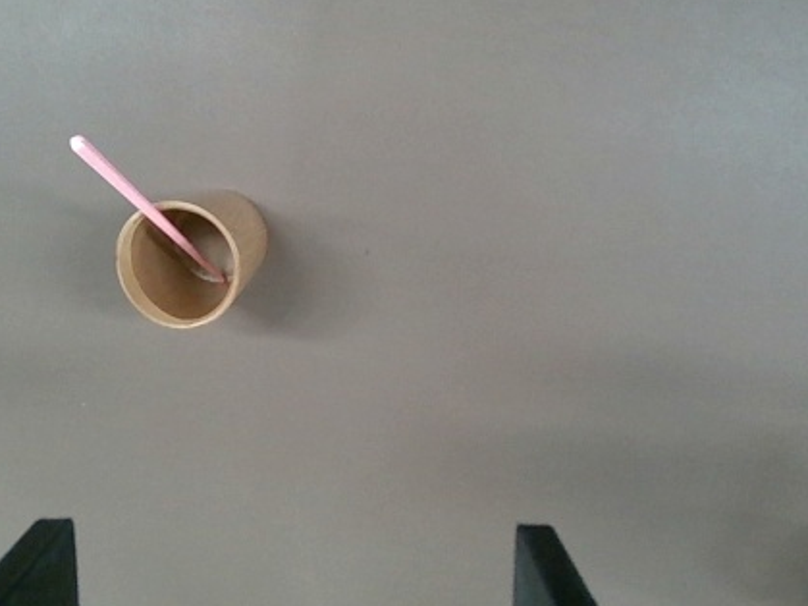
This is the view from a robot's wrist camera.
**Question:** Seen from the wrist camera, if the gripper carried a box over to the brown cup near (164, 284), which way would the gripper move, right or left?
**Answer:** left

**Question:** Reading the image line by line, starting at the top like a page of text, which of the thin pink chopstick near (83, 149) or the brown cup near (164, 284) comes earlier?
**Answer:** the thin pink chopstick

**Question:** Which of left or right would make the claim 'the thin pink chopstick near (83, 149) isn't on the gripper's ___' a lie, judging by the camera view?
**Answer:** left

